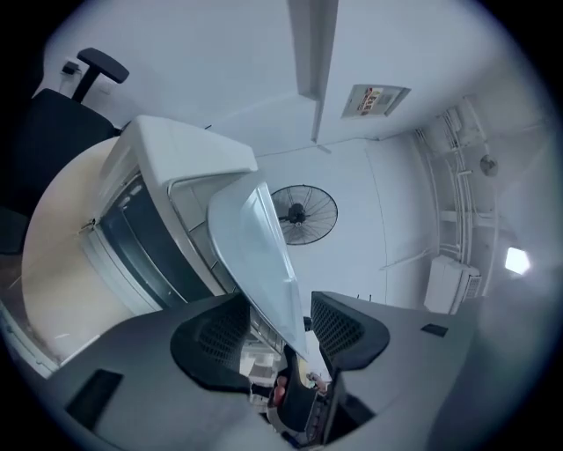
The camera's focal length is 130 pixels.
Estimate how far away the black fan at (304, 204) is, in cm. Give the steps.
True size ≈ 59.3 cm
Edges: (298, 185), (316, 240)
Size in pixels = √((316 − 298)² + (240 − 185)²) = 58 px
Depth = focal length × true size ÷ size in pixels = 130 × 59.3 ÷ 58 = 132.9 cm
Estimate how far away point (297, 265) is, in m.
1.73
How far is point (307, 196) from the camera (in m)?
1.26
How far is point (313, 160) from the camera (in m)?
1.51
